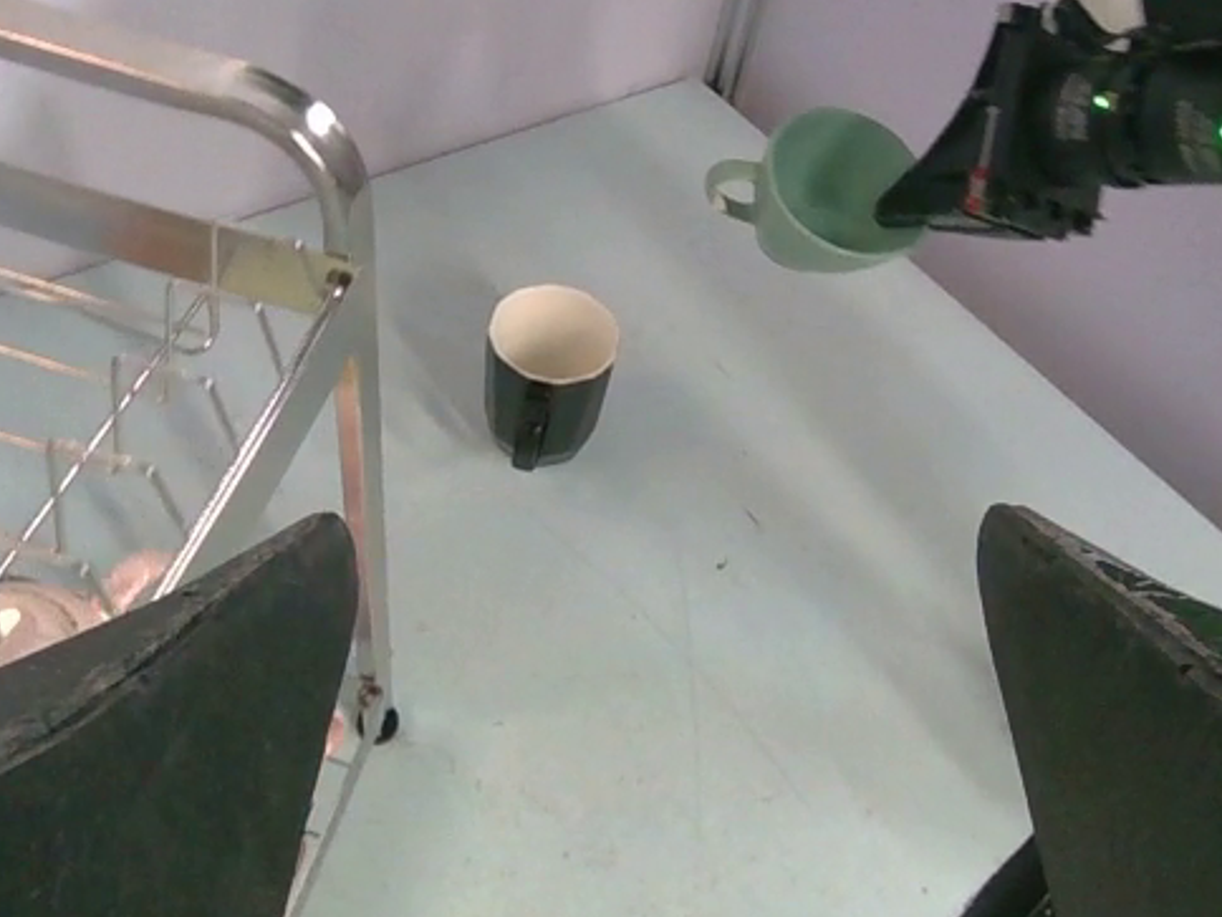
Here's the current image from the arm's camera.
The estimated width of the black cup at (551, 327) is 3.1 inches.
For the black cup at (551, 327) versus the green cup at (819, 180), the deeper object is the black cup.
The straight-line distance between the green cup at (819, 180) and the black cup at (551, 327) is 8.9 inches.
